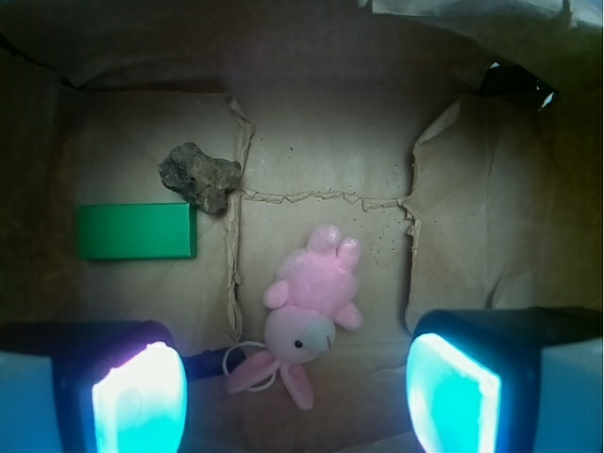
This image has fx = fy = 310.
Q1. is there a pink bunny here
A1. yes

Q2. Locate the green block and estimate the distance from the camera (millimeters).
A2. (x=136, y=232), 168 mm

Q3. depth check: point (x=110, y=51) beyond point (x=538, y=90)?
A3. no

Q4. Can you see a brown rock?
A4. yes

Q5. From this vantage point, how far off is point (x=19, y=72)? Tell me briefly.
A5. 124 mm from the camera.

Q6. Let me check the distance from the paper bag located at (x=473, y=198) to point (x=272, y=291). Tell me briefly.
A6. Approximately 136 mm.

